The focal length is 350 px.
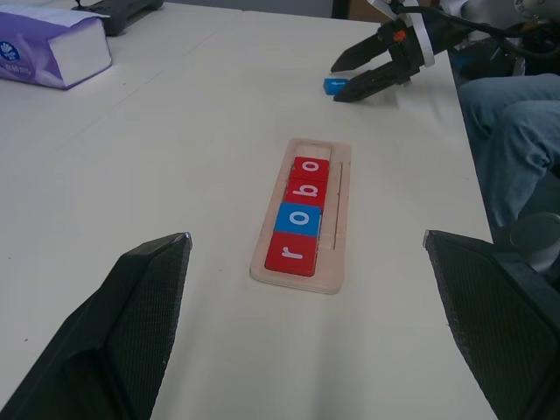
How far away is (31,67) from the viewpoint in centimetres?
34.9

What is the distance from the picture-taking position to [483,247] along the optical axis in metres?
0.078

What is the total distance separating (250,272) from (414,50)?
0.270 meters

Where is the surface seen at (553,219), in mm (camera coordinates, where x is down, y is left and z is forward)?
(7, -335, 413)

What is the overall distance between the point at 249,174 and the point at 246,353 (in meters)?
0.141

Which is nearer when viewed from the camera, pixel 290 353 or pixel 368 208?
pixel 290 353

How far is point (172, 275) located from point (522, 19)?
37.9cm

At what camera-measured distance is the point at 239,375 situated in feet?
0.519

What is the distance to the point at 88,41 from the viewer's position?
1.208 feet

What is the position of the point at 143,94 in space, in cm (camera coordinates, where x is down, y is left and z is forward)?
(-12.7, 14.3, 36.6)

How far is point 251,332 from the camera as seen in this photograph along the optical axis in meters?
0.175

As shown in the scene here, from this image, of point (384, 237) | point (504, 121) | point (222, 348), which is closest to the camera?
point (222, 348)

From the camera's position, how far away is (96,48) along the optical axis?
0.381 meters

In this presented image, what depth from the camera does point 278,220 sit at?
22.0 cm

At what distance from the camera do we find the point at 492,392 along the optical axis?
2.84 inches

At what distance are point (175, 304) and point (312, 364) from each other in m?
0.099

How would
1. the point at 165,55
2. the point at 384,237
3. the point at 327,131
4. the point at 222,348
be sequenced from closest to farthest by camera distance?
1. the point at 222,348
2. the point at 384,237
3. the point at 327,131
4. the point at 165,55

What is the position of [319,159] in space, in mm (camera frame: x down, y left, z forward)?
(-43, -33, 275)

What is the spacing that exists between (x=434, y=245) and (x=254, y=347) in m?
0.107

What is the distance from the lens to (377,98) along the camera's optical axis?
1.233 feet

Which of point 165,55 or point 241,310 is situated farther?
point 165,55

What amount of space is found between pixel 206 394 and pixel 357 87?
0.314m

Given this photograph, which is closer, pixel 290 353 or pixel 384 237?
pixel 290 353
